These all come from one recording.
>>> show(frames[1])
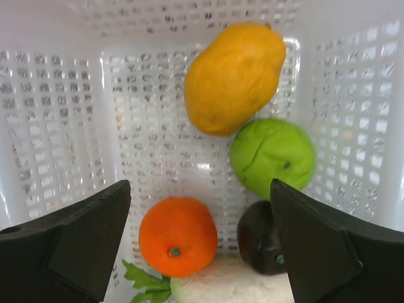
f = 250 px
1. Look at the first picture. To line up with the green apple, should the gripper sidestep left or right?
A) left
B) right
B
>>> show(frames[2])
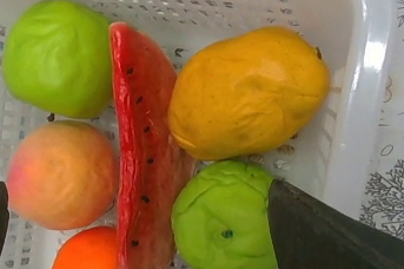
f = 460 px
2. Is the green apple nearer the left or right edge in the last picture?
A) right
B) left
B
